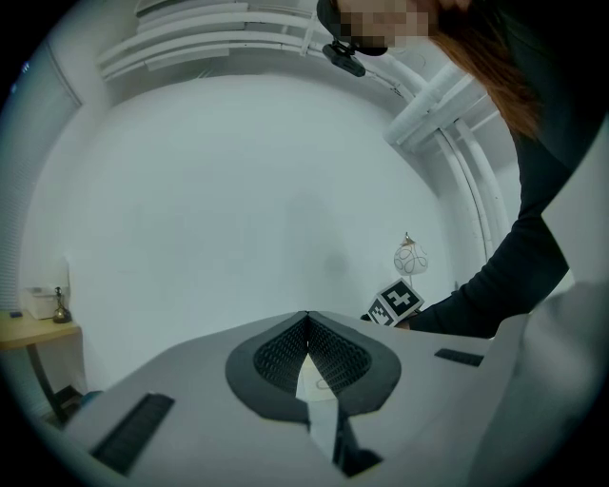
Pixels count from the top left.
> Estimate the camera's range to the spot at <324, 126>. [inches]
About 29.8in from the camera.
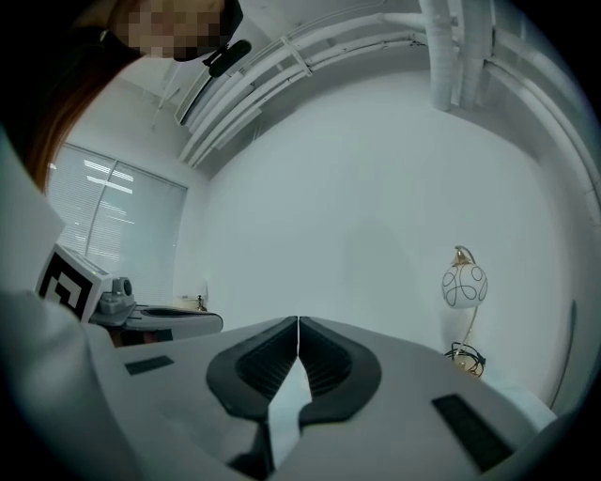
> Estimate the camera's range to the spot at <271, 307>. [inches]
About 32.0in from the camera.
